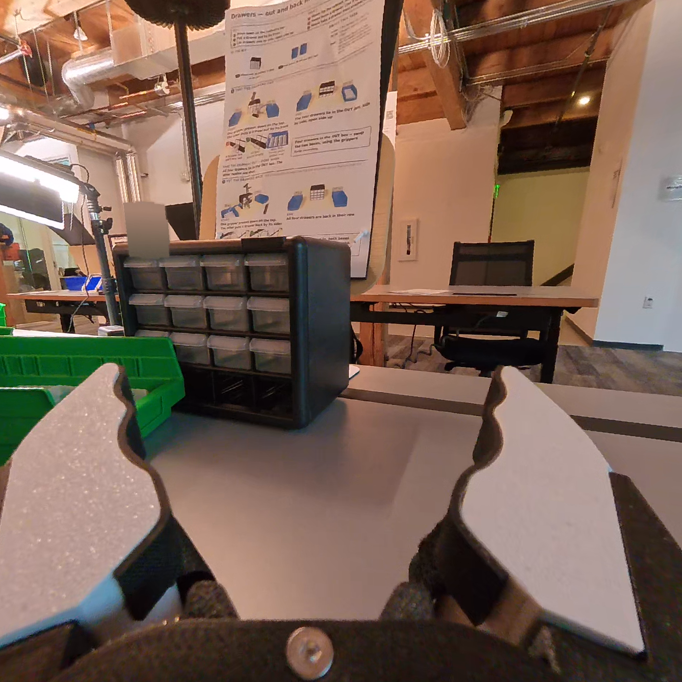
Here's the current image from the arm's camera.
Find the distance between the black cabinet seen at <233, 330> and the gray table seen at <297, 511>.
approx. 9.4 inches

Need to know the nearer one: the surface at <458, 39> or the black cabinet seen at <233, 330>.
the black cabinet seen at <233, 330>

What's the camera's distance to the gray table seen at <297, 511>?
approx. 11.8 inches

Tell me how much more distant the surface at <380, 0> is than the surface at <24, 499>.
approx. 20.8 inches

